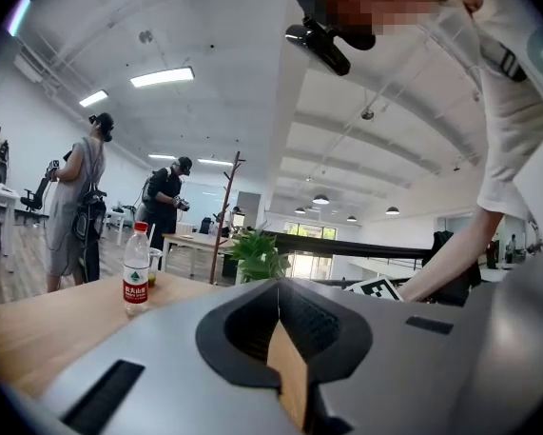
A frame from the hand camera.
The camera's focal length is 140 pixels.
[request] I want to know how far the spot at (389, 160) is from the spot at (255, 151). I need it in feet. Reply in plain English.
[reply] Straight-line distance, the spot at (389, 160) to the spot at (255, 151): 15.7 ft.
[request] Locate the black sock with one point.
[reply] I can't tell, because I don't see any black sock.
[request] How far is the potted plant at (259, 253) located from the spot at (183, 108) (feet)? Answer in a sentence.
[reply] The actual distance between the potted plant at (259, 253) and the spot at (183, 108) is close to 15.6 ft.
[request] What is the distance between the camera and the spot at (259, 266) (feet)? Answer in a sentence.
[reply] From the lens, the spot at (259, 266) is about 1.3 ft away.
